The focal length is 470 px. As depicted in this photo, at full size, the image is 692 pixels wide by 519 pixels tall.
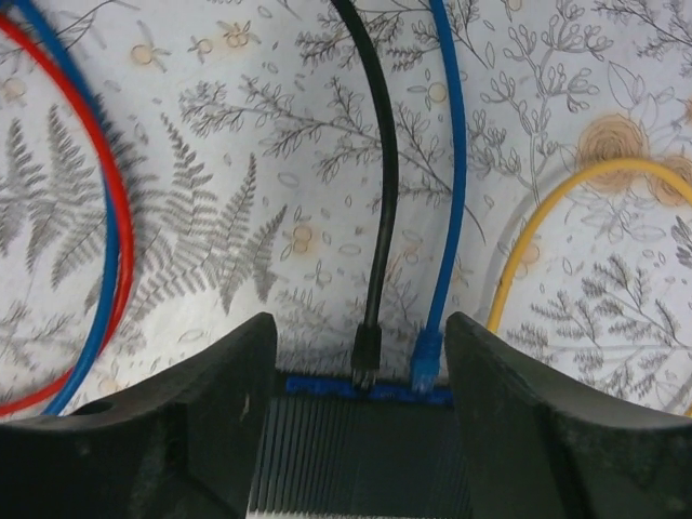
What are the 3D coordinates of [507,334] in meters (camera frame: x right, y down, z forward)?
(0.088, 0.041, 0.250)

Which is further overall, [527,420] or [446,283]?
[446,283]

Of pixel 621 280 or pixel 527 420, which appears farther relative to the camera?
pixel 621 280

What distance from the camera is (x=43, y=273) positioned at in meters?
0.224

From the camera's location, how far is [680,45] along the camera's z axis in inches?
8.95

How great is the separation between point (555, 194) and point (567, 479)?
7.65 inches

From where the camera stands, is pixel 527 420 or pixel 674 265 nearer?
pixel 527 420

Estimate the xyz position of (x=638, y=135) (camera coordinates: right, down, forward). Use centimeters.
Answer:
(15.1, -6.4, 23.4)

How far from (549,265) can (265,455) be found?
0.173m

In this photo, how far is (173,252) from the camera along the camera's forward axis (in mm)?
227

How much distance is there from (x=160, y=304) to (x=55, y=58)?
0.381 feet

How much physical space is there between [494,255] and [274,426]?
0.138 m

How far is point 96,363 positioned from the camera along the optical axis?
23.4 centimetres

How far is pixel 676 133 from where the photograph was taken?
0.236 meters

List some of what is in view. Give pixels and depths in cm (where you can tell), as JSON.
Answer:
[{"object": "black plug", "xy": [364, 350], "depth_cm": 22.3}, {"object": "yellow cable", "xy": [659, 172]}, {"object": "blue plug", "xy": [426, 358], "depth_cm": 22.8}, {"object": "small black switch", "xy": [364, 455], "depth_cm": 22.6}]

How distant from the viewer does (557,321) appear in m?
0.251

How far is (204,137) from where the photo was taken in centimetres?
21.8

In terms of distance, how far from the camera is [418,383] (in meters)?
0.230
